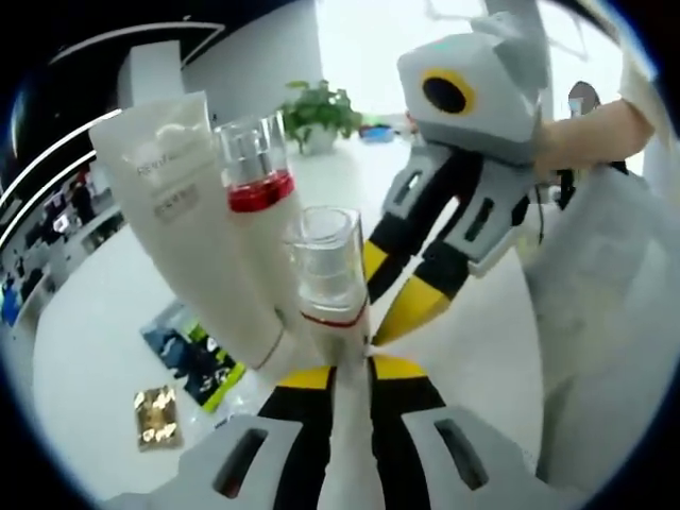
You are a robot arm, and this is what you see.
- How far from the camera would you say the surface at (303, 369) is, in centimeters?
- The camera is 15.7 centimeters from the surface at (303, 369).
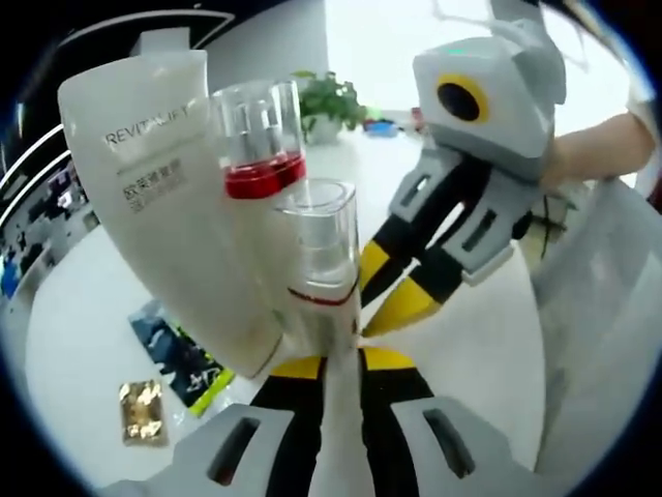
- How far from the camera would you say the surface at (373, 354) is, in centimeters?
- The camera is 9.3 centimeters from the surface at (373, 354).
